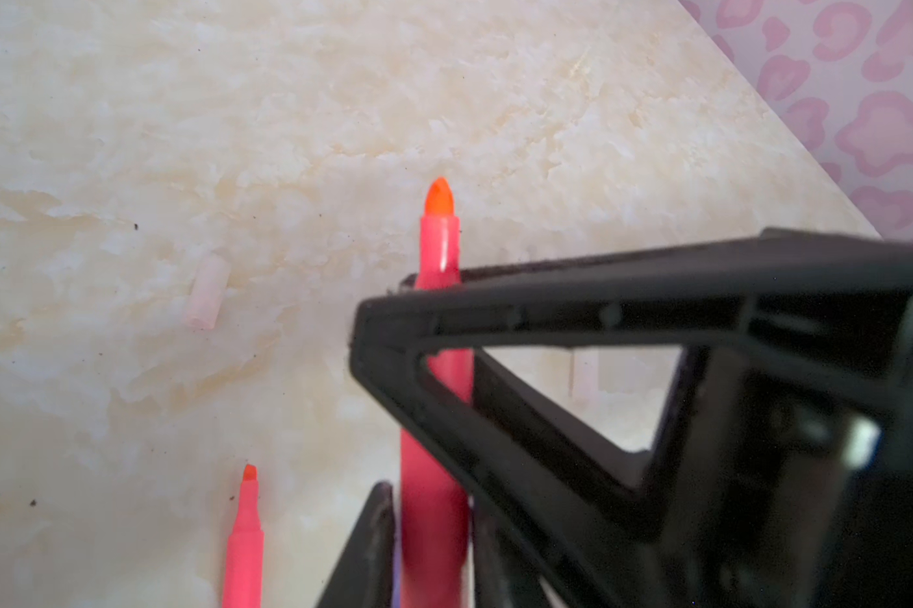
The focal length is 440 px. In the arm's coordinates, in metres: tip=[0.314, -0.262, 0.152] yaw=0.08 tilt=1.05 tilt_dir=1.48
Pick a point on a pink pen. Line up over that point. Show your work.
Pink pen: at (432, 498)
Spot straight below the gripper: (428, 508)
Error right in the picture ≈ -0.003 m
Error up in the picture ≈ 0.000 m
Picture right, in the arm's axes = (cos(yaw), sin(yaw)) = (cos(0.08), sin(0.08)) = (0.997, 0.080)
Picture up, in the arm's axes = (-sin(yaw), cos(yaw)) = (-0.080, 0.997)
Move = error right · picture right + error up · picture up = -0.003 · (0.997, 0.080) + 0.000 · (-0.080, 0.997) = (-0.003, 0.000) m
New position = tip + move = (0.314, -0.262) + (-0.003, 0.000) = (0.311, -0.262) m
Distance to move = √((-0.003)² + 0.000²) = 0.003 m
Lined up already (within 0.02 m)? 0.003 < 0.02, so yes
